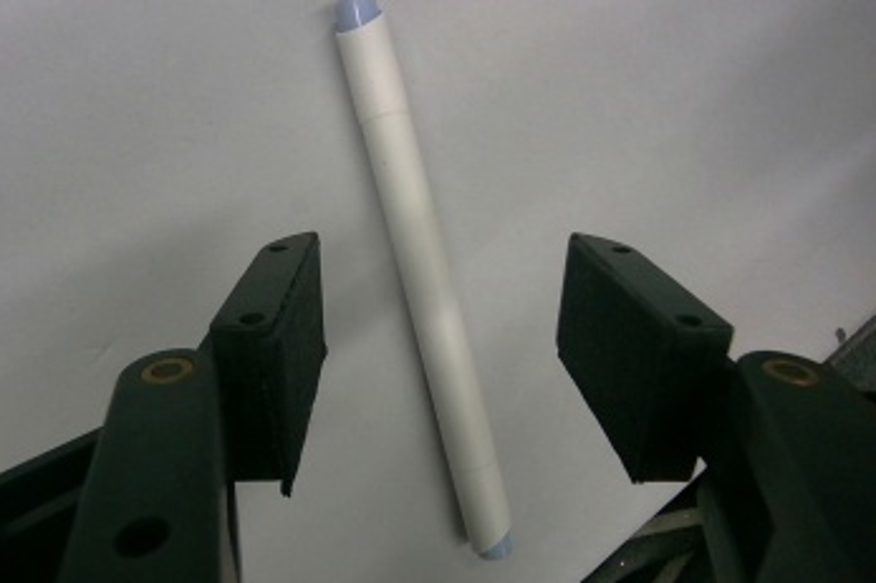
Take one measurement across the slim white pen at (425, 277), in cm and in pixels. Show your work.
Real size: about 1.1 cm
Edge pixels: (406, 283), (447, 272)
Size in the image = sqrt((447 - 406)^2 + (283 - 272)^2) = 42 px
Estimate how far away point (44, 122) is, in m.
0.12
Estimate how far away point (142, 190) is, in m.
0.13
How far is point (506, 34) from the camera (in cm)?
14.9
